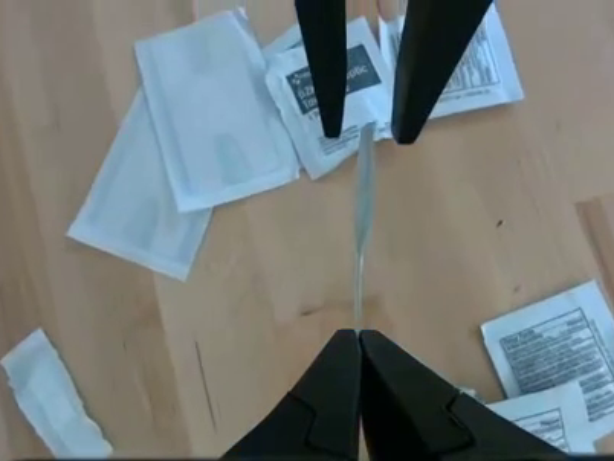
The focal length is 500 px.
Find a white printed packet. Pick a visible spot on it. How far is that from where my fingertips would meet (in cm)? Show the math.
Where the fingertips would meet: pixel (370, 359), depth ≈ 10.9 cm
White printed packet: pixel (46, 397), depth ≈ 20.1 cm
Ahead = object depth - fingertip depth = 20.1 - 10.9 = 9.2 cm
Right of the fingertips ≈ -12.2 cm
Down from the fingertips ≈ 3.1 cm
Straight-line distance = √(ahead² + right² + down²) = √(9.2² + (-12.2)² + 3.1²) = 15.6 cm
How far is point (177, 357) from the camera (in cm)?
20.2
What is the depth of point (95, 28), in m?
0.230
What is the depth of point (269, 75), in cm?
21.9
